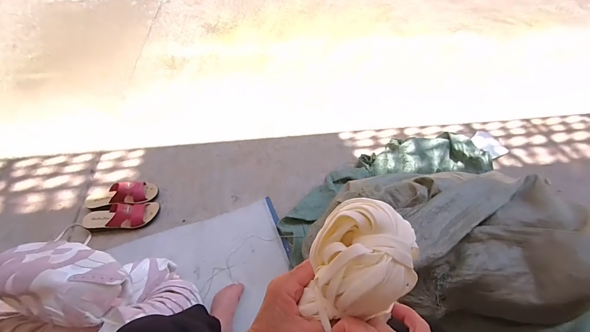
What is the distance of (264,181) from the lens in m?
1.08

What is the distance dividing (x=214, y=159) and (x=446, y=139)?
38.37 inches

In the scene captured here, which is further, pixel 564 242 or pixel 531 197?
pixel 531 197

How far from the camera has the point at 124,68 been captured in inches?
61.72

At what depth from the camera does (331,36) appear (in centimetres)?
186.2

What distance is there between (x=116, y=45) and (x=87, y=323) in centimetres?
163.6

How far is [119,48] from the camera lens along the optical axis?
166.9 cm

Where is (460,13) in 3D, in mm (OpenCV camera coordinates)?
(1270, -1170, 2173)

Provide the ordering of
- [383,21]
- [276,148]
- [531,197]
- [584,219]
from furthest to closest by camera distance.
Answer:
[383,21]
[276,148]
[531,197]
[584,219]

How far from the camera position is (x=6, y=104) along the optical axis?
4.534 feet

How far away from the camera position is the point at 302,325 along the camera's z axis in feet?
0.80

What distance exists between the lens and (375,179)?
0.98 metres

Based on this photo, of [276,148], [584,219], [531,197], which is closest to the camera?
[584,219]

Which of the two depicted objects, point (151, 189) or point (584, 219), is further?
point (151, 189)

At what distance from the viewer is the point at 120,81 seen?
5.002ft

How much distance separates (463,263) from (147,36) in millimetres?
2016

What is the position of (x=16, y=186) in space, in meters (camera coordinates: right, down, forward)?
(-1.021, 0.074, 1.039)

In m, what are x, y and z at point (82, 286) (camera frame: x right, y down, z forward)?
(-0.437, 0.248, 0.584)

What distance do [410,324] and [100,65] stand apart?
1.86 metres

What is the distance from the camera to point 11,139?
1.34 meters

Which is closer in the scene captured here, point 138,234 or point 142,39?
point 138,234

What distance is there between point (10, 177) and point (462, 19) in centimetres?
276.8

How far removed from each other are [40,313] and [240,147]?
786 mm
